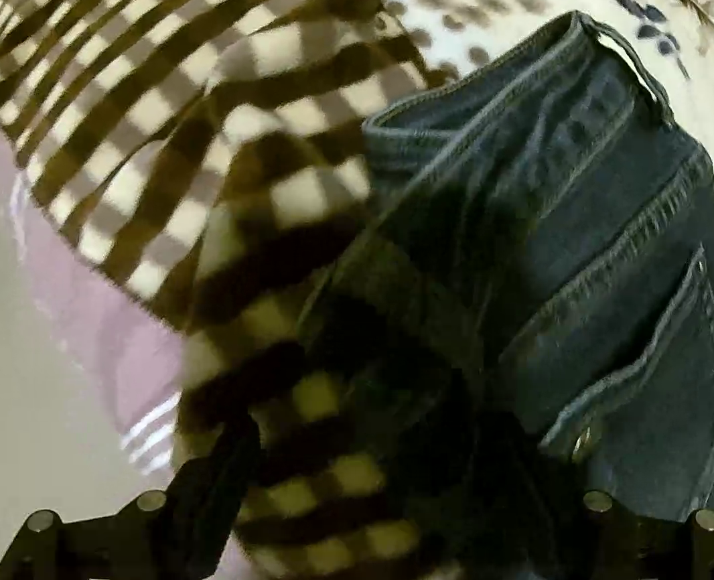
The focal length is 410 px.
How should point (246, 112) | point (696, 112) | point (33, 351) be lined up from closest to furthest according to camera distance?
point (246, 112) → point (696, 112) → point (33, 351)

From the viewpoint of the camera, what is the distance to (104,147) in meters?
0.14

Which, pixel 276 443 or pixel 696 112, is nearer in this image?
pixel 276 443

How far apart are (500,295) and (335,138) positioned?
7.6cm

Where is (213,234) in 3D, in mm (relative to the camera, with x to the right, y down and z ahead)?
(-41, -16, 114)

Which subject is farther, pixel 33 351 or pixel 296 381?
pixel 33 351

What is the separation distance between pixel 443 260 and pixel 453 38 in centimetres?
10.8

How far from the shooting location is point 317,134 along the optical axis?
0.444 ft

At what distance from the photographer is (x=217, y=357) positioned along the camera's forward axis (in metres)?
0.12

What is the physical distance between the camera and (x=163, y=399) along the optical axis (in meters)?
0.14

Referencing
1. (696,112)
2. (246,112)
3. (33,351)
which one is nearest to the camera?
(246,112)

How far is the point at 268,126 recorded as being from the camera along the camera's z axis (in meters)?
0.11

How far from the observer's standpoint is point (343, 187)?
5.06 inches

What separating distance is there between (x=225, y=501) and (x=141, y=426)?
9.2 cm

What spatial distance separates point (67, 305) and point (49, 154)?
0.227 feet

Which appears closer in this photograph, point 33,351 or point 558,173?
point 558,173

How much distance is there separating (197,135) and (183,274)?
49 mm

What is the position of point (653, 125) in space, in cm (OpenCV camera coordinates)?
(11.0, -6.3, 11.7)

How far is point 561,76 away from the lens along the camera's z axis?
0.11m

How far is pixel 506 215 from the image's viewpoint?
11.7 centimetres

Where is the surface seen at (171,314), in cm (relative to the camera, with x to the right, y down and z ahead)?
(-6.5, 0.8, 13.5)

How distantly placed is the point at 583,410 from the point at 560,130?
0.301 ft

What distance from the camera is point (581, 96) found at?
114 millimetres
